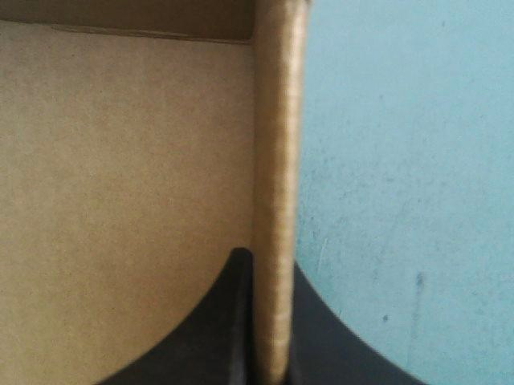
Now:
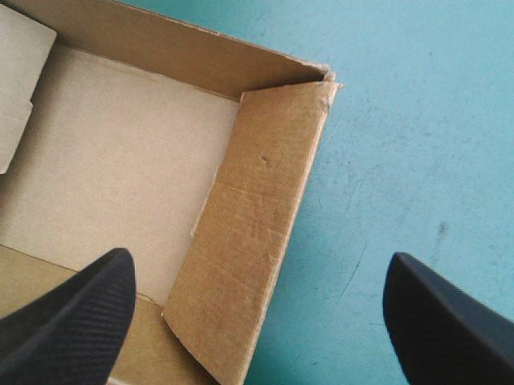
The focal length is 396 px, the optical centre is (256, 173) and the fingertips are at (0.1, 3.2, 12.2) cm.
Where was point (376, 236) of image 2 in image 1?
[351, 296]
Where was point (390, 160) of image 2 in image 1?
[355, 211]
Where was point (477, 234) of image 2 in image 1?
[457, 282]
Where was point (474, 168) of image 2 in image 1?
[443, 211]
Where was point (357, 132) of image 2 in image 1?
[317, 185]
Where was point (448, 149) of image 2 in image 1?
[413, 193]
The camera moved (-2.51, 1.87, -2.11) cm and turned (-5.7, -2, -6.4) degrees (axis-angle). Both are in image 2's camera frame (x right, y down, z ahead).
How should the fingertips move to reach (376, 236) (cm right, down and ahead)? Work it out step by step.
In image 1: (351, 296)
Lens distortion: small
Without the rotation = (351, 296) rotated by (5.7, 2, 6.4) degrees = (351, 265)
Disparity in y = 265 - 236 = 29 px
Pixels from centre = 265 - 173 = 92 px
Depth = (focal length · move down - pixels from centre · move ahead) / disparity = (396 · 1.87 - 92 · (-2.11)) / 29 = (740.52 - (-194.12)) / 29 = 934.64 / 29 = 32.2 cm
Right of the camera = (x - centre x) · depth / focal length = (376 - 256) · 32.2 / 396 = 9.8 cm
Down from the camera = (y - centre y) · depth / focal length = (236 - 173) · 32.2 / 396 = 5.1 cm
From the fingertips = (right, down, depth) - fingertips = (9.8, 5.1, 32.2) - (0.1, 3.2, 12.2) = (9.7, 1.9, 20.0) cm
Is that point where the fingertips would close? no
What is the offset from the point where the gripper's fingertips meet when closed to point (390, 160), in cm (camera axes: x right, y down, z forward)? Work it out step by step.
In image 1: (355, 211)
Lens distortion: small
Without the rotation = (355, 211) rotated by (5.7, 2, 6.4) degrees = (366, 183)
Disparity in x = 366 - 390 = -24 px
Pixels from centre = 366 - 256 = 110 px
Depth = (focal length · move right - pixels from centre · move ahead) / disparity = (396 · (-2.51) - 110 · (-2.11)) / (-24) = (-993.96 - (-232.1)) / (-24) = -761.86 / (-24) = 31.7 cm
Right of the camera = (x - centre x) · depth / focal length = (390 - 256) · 31.7 / 396 = 10.7 cm
Down from the camera = (y - centre y) · depth / focal length = (160 - 173) · 31.7 / 396 = -1.0 cm
From the fingertips = (right, down, depth) - fingertips = (10.7, -1.0, 31.7) - (0.1, 3.2, 12.2) = (10.6, -4.2, 19.5) cm
Is that point where the fingertips would close? no
